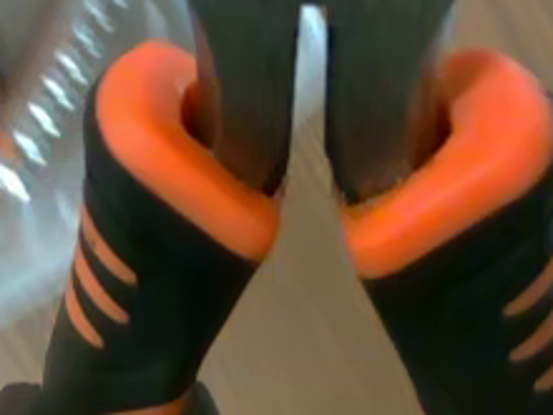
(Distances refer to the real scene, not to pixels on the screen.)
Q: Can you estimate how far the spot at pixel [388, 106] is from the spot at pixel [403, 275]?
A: 0.6 inches
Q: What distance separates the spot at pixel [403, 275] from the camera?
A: 2.9 inches
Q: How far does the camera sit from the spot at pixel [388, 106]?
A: 2.7 inches
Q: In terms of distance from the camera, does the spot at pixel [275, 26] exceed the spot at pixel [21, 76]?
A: nope
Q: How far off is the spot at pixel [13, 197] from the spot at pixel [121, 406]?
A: 11.8 inches
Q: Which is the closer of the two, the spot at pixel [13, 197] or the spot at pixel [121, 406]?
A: the spot at pixel [121, 406]
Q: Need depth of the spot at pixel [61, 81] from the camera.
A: 14.2 inches
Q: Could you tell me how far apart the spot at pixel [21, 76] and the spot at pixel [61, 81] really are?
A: 0.7 inches
